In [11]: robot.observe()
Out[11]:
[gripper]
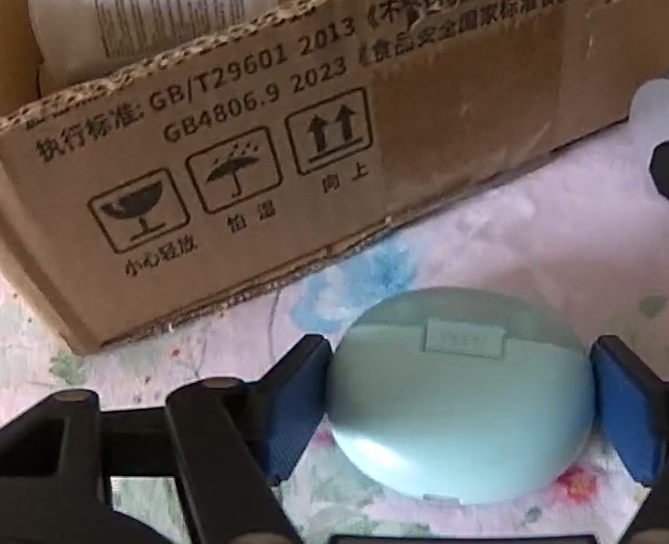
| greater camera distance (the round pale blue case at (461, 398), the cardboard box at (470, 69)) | The cardboard box |
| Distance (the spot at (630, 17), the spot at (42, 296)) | 7 inches |
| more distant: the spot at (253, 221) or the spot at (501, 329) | The spot at (253, 221) |
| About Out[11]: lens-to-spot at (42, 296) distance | 6 inches |
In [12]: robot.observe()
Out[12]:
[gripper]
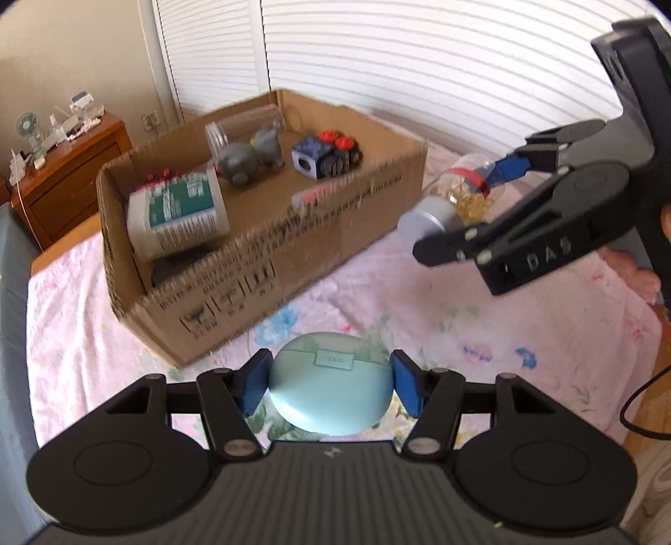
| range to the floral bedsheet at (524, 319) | 9 inches |
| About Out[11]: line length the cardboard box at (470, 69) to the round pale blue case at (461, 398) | 3 inches |
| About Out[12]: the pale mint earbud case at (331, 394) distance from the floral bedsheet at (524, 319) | 7 inches |
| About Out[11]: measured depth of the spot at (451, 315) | 6 inches |
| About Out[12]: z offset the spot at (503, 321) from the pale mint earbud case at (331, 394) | 4 inches |
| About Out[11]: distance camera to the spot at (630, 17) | 7 inches |
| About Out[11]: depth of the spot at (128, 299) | 7 inches |
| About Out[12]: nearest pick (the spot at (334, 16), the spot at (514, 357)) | The spot at (514, 357) |
